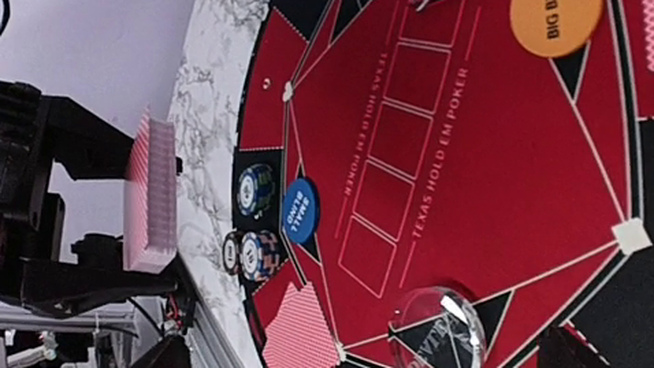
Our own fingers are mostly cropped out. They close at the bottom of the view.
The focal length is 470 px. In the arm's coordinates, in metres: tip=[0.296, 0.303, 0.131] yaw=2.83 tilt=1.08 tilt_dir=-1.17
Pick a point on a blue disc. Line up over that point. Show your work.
Blue disc: at (300, 209)
Going straight down, the gripper lands at: (593, 299)
Offset right in the picture ≈ -0.215 m
Offset up in the picture ≈ 0.057 m
Picture right, in the arm's axes = (cos(yaw), sin(yaw)) = (cos(2.83), sin(2.83)) = (-0.952, 0.307)
Picture up, in the arm's axes = (-sin(yaw), cos(yaw)) = (-0.307, -0.952)
Move = offset right × picture right + offset up × picture up = -0.215 × (-0.952, 0.307) + 0.057 × (-0.307, -0.952) = (0.187, -0.120) m
Target = tip + move = (0.296, 0.303) + (0.187, -0.120) = (0.483, 0.183) m
Length of the move = √(0.187² + (-0.120)²) = 0.222 m
Lined up to begin with (within 0.02 m)? 0.222 ≥ 0.02, so no
